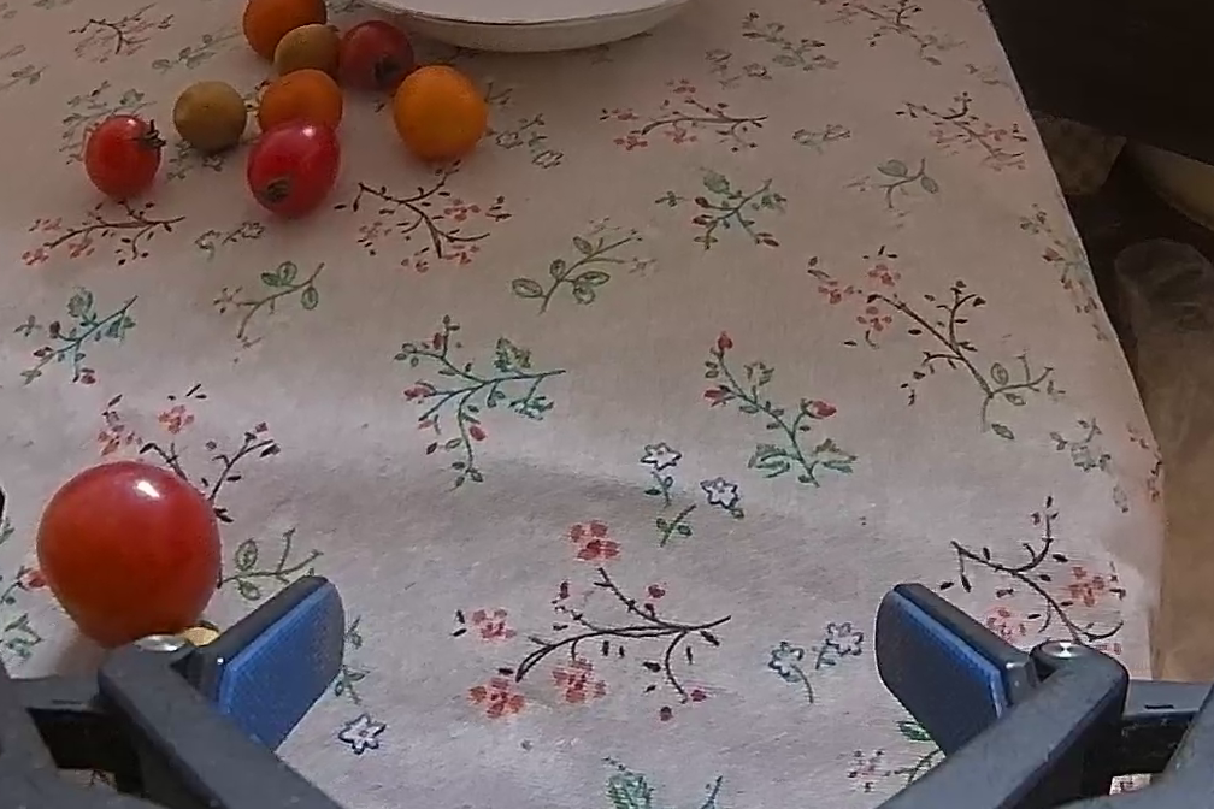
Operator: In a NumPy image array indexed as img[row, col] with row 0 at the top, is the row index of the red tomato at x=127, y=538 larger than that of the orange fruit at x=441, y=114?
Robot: Yes
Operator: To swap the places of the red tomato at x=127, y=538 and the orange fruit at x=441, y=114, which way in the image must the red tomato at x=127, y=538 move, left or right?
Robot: Right
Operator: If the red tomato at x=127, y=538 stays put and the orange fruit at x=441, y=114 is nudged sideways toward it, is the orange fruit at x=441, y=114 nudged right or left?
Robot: Left
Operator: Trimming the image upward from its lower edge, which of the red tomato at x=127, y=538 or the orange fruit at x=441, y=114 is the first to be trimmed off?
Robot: The red tomato
